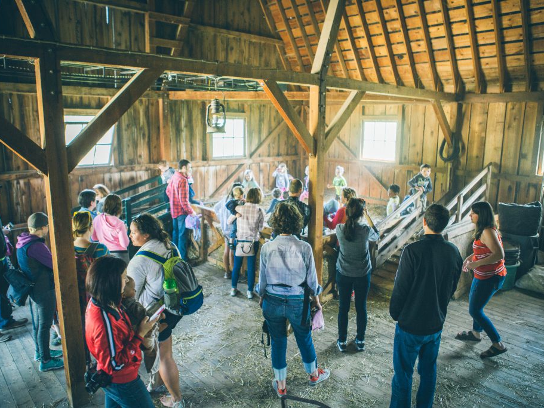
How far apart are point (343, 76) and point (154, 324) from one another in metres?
9.67

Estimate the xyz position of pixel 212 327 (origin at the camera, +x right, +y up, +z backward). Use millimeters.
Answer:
(-770, -1606, -5382)

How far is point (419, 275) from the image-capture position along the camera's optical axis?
120 inches

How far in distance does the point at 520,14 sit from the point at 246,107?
7.11m

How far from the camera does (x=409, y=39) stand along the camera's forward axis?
8.69 meters

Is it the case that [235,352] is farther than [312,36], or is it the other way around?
[312,36]

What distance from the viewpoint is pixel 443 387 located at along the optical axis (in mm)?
4086

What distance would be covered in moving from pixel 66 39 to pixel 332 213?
640 centimetres

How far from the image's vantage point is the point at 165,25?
32.1ft

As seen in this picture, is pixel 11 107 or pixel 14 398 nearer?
pixel 14 398

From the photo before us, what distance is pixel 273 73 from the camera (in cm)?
475

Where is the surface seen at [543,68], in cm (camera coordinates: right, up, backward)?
(526, 261, -787)

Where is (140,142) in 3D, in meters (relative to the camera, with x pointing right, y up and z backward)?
(-3.16, 1.48, -9.97)

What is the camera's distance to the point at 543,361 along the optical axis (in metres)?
4.58

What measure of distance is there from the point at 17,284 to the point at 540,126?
934 centimetres

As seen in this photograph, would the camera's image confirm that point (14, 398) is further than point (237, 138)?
No

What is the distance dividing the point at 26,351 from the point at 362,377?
12.4ft

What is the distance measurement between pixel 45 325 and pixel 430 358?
149 inches

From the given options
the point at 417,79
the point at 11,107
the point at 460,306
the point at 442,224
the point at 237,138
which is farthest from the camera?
the point at 237,138

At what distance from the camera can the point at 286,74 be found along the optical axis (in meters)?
4.88

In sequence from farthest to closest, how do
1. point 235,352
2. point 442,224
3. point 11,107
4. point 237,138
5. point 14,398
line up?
point 237,138 > point 11,107 > point 235,352 > point 14,398 > point 442,224

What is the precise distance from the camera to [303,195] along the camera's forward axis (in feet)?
27.7

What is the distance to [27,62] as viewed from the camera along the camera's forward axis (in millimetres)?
7694
